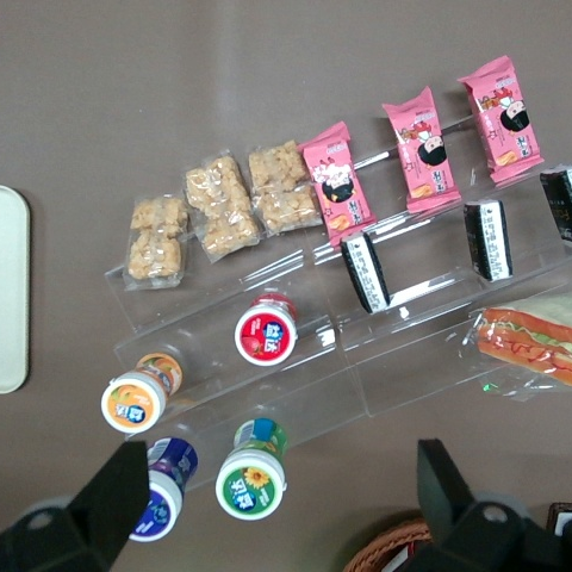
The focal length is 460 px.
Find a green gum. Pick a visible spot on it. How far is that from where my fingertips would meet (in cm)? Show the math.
Where the fingertips would meet: at (287, 444), depth: about 15.5 cm
Green gum: at (248, 487), depth: about 37.0 cm
Forward = object depth - fingertip depth = 37.0 - 15.5 = 21.5 cm
Right of the fingertips: about -4.5 cm
Down from the fingertips: about 11.0 cm
Distance = sqrt(forward^2 + right^2 + down^2) = sqrt(21.5^2 + (-4.5)^2 + 11.0^2) = 24.6 cm
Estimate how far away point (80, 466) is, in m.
0.618
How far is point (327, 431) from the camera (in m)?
0.609
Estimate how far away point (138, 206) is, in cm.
54.5
